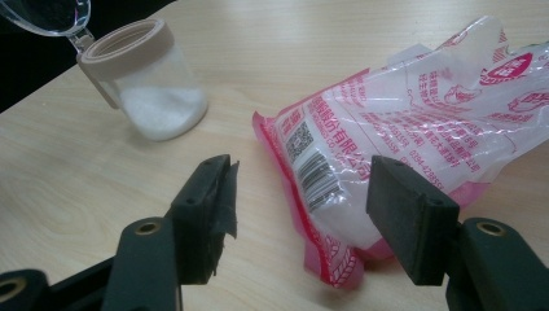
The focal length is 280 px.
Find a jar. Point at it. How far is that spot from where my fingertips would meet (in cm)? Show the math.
Where the fingertips would meet: at (296, 171), depth ≈ 11.2 cm
Jar: at (153, 83), depth ≈ 24.5 cm
Ahead = object depth − fingertip depth = 24.5 − 11.2 = 13.3 cm
Right of the fingertips ≈ -11.4 cm
Down from the fingertips ≈ -6.9 cm
Straight-line distance = √(ahead² + right² + down²) = √(13.3² + (-11.4)² + (-6.9)²) = 18.8 cm
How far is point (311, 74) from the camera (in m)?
0.295
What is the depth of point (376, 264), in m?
0.151
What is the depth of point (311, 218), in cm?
14.3
